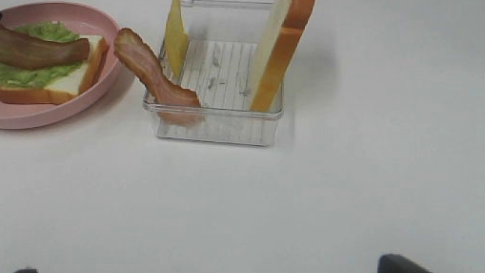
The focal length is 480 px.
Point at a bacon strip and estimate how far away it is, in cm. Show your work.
Pixel: (4, 45)
Opposite edges: (27, 67), (32, 36)
Size in pixels = sqrt((32 - 27)**2 + (67 - 36)**2) = 31 px
Physical size ~ 3.3 cm
Depth = focal length * physical size / size in pixels = 480 * 3.3 / 31 = 51.1 cm
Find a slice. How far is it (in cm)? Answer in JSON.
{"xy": [293, 4], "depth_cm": 40.4}
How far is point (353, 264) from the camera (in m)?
0.385
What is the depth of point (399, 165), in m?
0.451
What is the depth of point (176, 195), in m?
0.436
